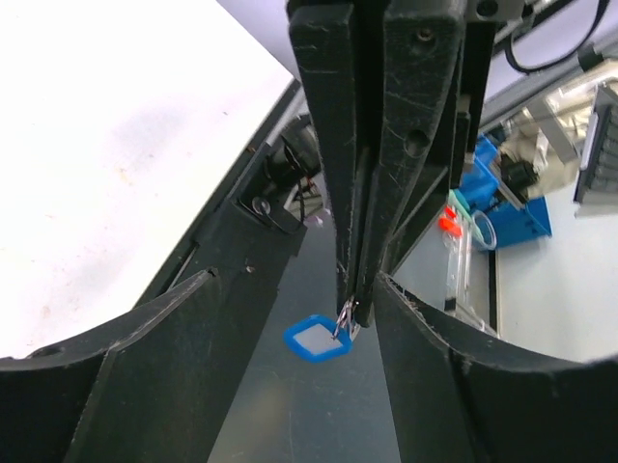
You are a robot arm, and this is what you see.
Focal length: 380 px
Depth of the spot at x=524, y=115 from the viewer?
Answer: I'd say 29.3in.
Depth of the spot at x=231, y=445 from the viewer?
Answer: I'd say 17.2in.
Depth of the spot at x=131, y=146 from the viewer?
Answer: I'd say 19.2in.
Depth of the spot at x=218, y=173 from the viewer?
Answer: I'd say 22.1in.
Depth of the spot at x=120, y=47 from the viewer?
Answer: I'd say 20.8in.
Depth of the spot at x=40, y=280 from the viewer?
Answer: I'd say 14.8in.
